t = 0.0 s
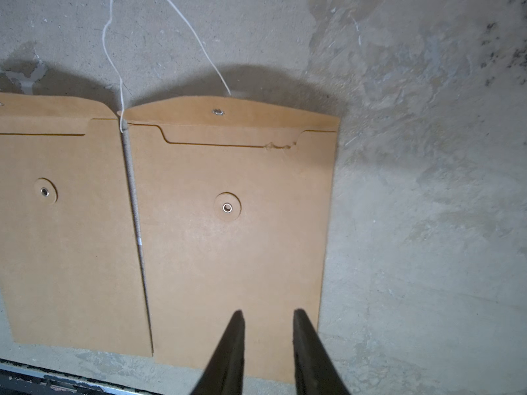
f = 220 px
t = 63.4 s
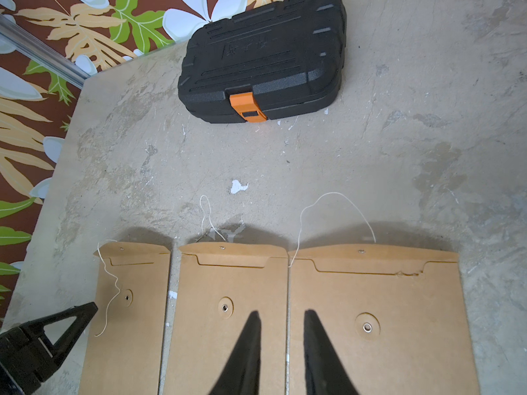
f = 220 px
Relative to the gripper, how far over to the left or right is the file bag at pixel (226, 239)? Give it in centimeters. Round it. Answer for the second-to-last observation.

left: 4 cm

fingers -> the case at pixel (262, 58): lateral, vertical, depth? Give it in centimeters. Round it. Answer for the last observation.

left: 3 cm, up: 11 cm, forward: 28 cm

